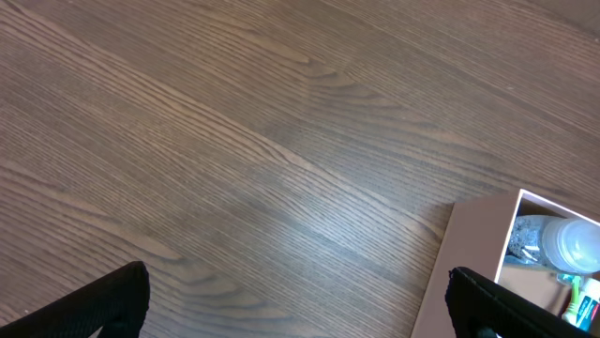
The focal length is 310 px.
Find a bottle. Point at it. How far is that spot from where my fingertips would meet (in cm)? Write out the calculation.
Where the fingertips would meet: pixel (298, 277), depth ≈ 9.5 cm
Bottle: pixel (553, 242), depth ≈ 24.1 cm
Ahead = object depth - fingertip depth = 24.1 - 9.5 = 14.6 cm
Right of the fingertips ≈ 20.3 cm
Down from the fingertips ≈ 2.4 cm
Total distance = √(ahead² + right² + down²) = √(14.6² + 20.3² + 2.4²) = 25.1 cm
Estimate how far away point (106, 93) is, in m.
0.361
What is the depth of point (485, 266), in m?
0.265
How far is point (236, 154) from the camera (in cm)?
35.8
